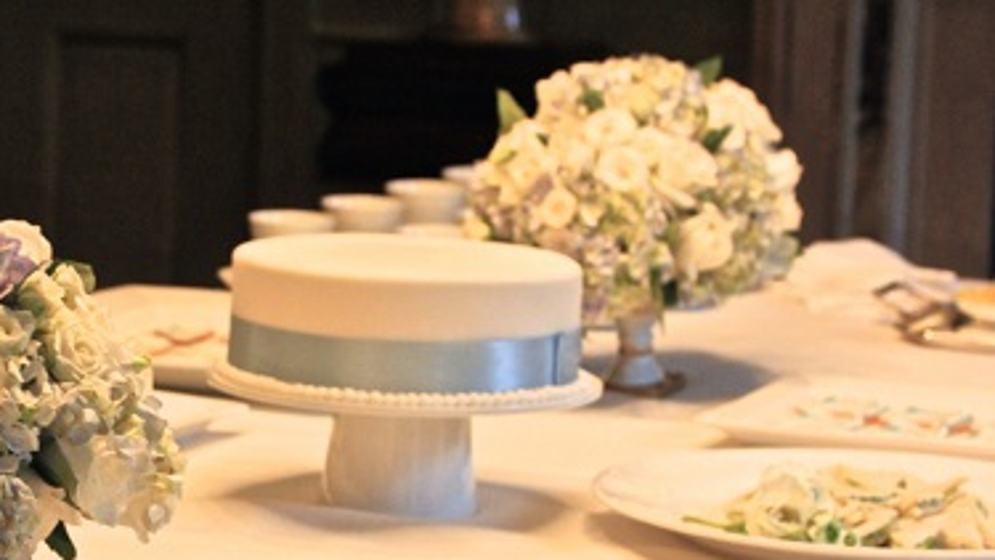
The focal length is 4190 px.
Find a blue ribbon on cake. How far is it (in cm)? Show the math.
Position in the image: (407, 362)
Edge pixels: (229, 354), (579, 364)
Apparent size = sqrt((579 - 229)^2 + (364 - 354)^2) = 350 px
Actual size ≈ 26.9 cm
Distance = focal length * actual size / apparent size = 4190 * 26.9 / 350 = 322.0 cm
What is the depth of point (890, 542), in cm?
310.9
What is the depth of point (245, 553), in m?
3.13
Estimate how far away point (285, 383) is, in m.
3.25
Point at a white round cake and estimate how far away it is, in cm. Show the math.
Position in the image: (401, 322)
Edge pixels: (232, 317), (579, 327)
Apparent size = sqrt((579 - 232)^2 + (327 - 317)^2) = 347 px
Actual size ≈ 26.8 cm
Distance = focal length * actual size / apparent size = 4190 * 26.8 / 347 = 323.6 cm
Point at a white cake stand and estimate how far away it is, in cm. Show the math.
Position in the image: (401, 439)
Edge pixels: (210, 383), (595, 399)
Apparent size = sqrt((595 - 210)^2 + (399 - 383)^2) = 385 px
Actual size ≈ 30.1 cm
Distance = focal length * actual size / apparent size = 4190 * 30.1 / 385 = 327.6 cm
